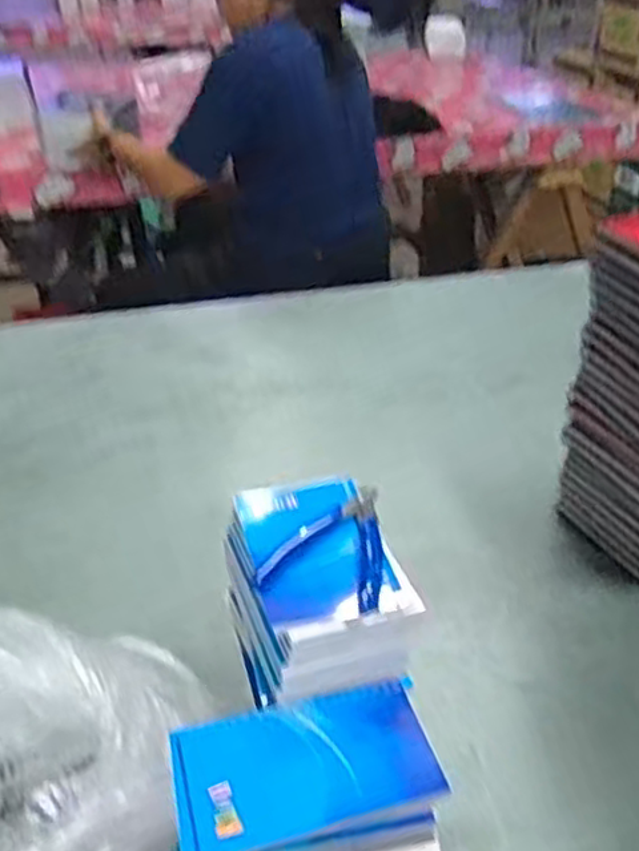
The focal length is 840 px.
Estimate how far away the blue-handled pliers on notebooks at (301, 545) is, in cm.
51.6
